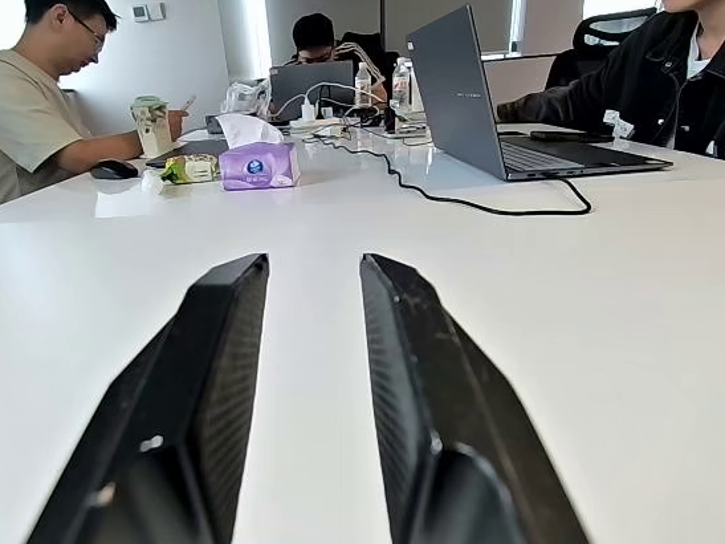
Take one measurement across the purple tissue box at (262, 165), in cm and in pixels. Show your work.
Actual size ≈ 12.6 cm
Edge pixels: (220, 168), (297, 164)
Apparent size = sqrt((297 - 220)^2 + (168 - 164)^2) = 77 px
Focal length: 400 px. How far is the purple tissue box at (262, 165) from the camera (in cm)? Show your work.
Distance from the camera = focal length * actual size / apparent size = 400 * 12.6 / 77 = 65.5 cm
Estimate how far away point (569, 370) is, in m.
0.230
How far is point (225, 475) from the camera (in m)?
0.065
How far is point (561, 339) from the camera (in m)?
0.257
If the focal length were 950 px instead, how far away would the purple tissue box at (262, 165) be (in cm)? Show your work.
Distance from the camera = focal length * actual size / apparent size = 950 * 12.6 / 77 = 155.5 cm
